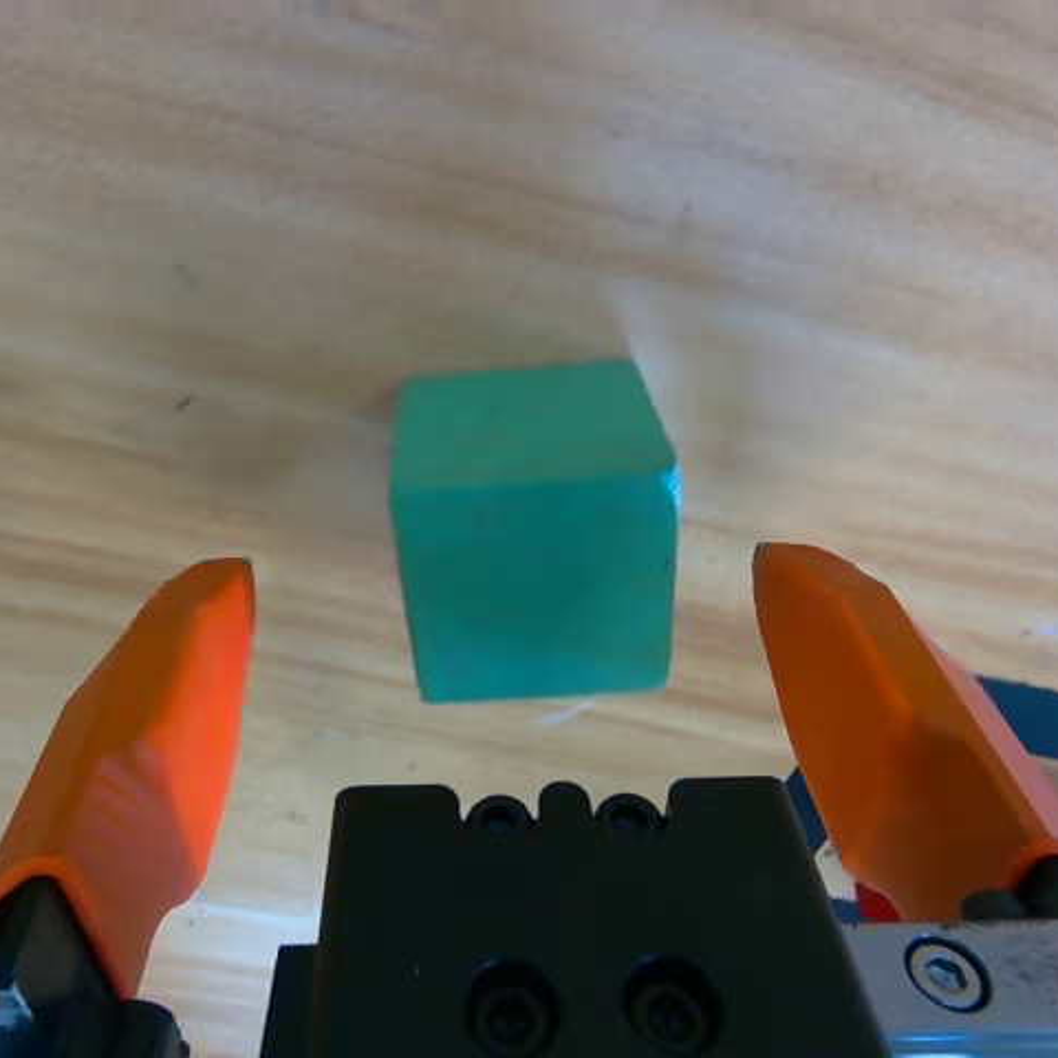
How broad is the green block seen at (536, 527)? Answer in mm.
39 mm
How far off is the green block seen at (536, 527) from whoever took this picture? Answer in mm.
121 mm
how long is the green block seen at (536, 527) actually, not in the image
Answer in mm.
55 mm
